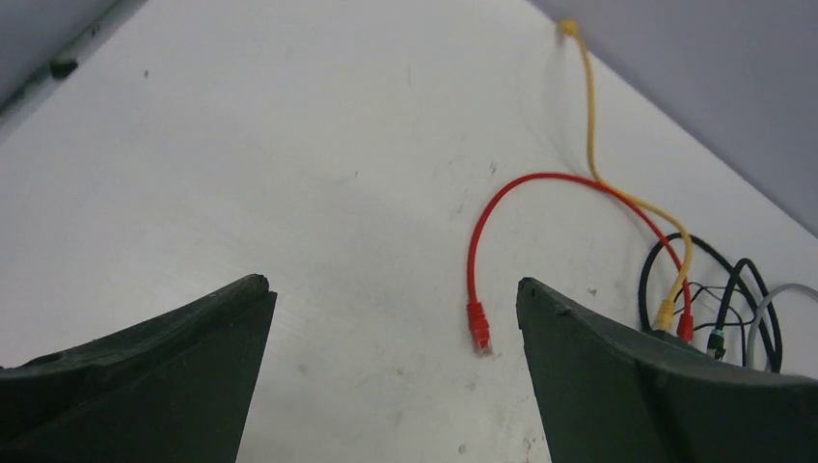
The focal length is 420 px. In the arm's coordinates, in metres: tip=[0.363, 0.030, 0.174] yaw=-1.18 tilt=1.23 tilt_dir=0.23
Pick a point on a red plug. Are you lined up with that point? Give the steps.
Red plug: pixel (478, 322)
Spot straight below the gripper: (304, 324)
Gap right in the image: about 0.136 m
Gap up in the image: about 0.008 m
Image right, in the arm's axes = (cos(yaw), sin(yaw)) = (cos(-1.18), sin(-1.18)) = (0.381, -0.925)
Image up, in the arm's axes = (-sin(yaw), cos(yaw)) = (0.925, 0.381)
Move = gap right * image right + gap up * image up = 0.136 * (0.381, -0.925) + 0.008 * (0.925, 0.381) = (0.059, -0.123) m
Target = tip + move = (0.363, 0.030) + (0.059, -0.123) = (0.422, -0.093) m
Distance to move = sqrt(0.059^2 + (-0.123)^2) = 0.136 m
Lined up (within 0.02 m)? 0.136 >= 0.02, so no
